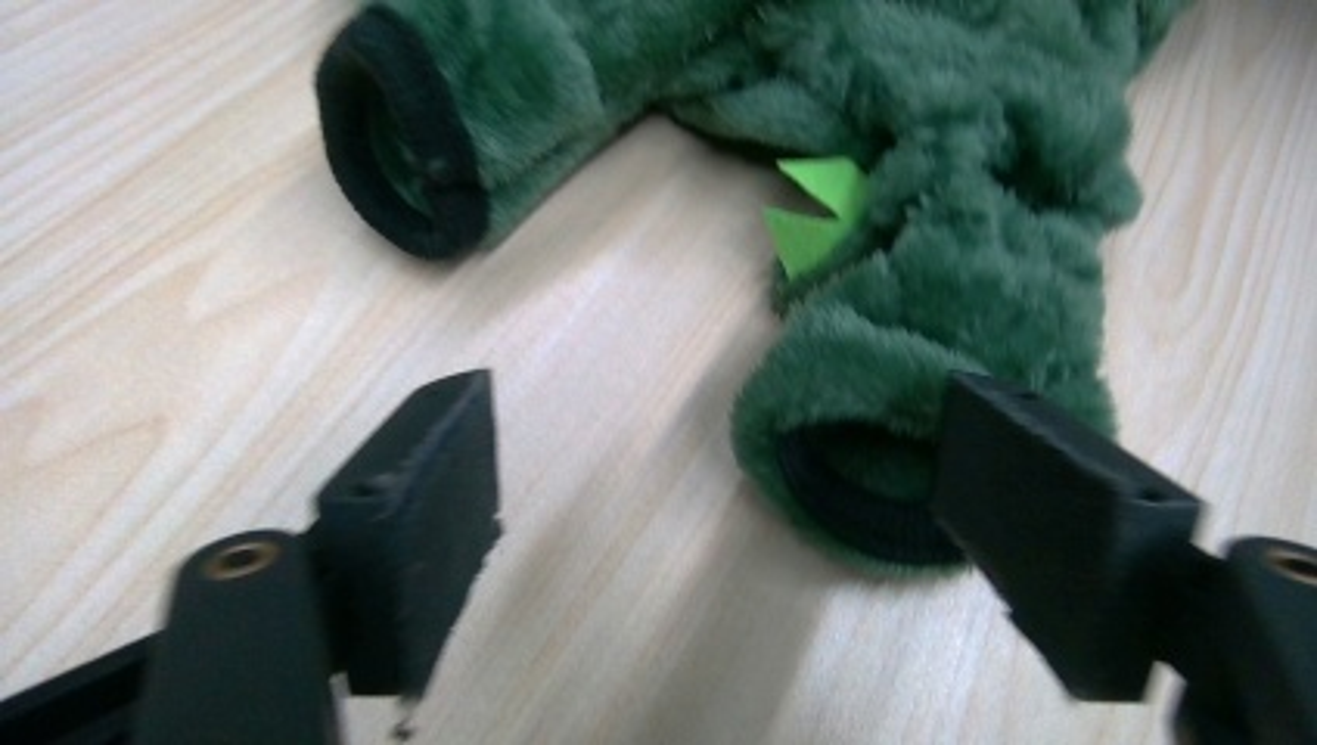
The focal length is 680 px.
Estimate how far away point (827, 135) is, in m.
0.140
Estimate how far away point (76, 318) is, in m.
0.136
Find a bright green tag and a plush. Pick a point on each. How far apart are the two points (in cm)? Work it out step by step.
Bright green tag: at (830, 178), depth ≈ 13.6 cm
Plush: at (952, 91), depth ≈ 13.0 cm
Difference across the image ≈ 2.7 cm
Depth difference = 13.6 − 13.0 = 0.6 cm
Straight-line distance = √(difference across the image² + depth difference²) = √(2.7² + 0.6²) = 2.8 cm
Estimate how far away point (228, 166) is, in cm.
15.6
